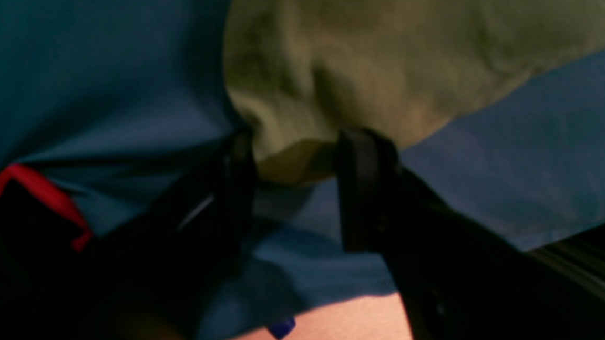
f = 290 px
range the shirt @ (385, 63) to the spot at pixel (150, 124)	9.4 cm
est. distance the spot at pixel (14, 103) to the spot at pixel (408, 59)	14.8 cm
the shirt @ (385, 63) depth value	11.3 cm
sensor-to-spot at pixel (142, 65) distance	10.7 cm
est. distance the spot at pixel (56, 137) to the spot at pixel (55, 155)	0.7 cm
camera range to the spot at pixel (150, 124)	11.1 cm
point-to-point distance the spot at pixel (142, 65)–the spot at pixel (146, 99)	1.2 cm
